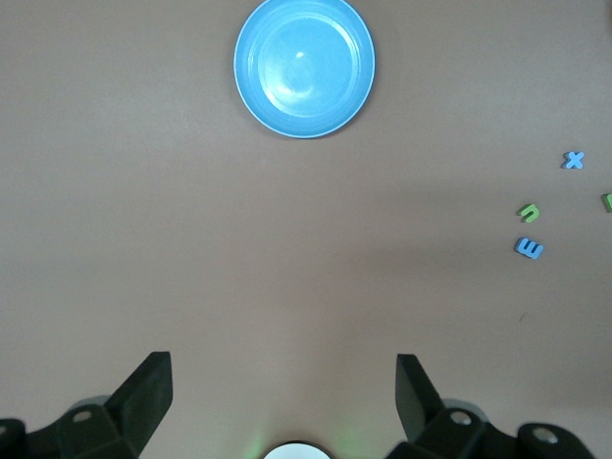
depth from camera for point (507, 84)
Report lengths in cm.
55.4 cm

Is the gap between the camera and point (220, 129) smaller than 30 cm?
no

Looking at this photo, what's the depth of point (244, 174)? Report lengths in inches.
23.4 in

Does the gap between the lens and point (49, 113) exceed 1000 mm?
no

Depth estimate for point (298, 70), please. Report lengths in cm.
55.6 cm

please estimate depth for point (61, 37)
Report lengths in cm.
56.2 cm

